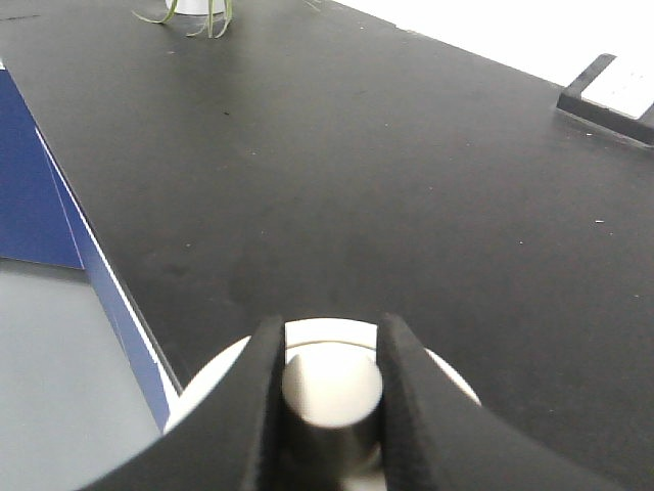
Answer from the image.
Of the spot at pixel 183,221 and the spot at pixel 124,145, the one sitting further away is the spot at pixel 124,145.
The distance of the spot at pixel 124,145 from the spot at pixel 36,240 is about 99.2 centimetres.
The z-distance from the camera to the spot at pixel 21,354 is 132.0 centimetres.
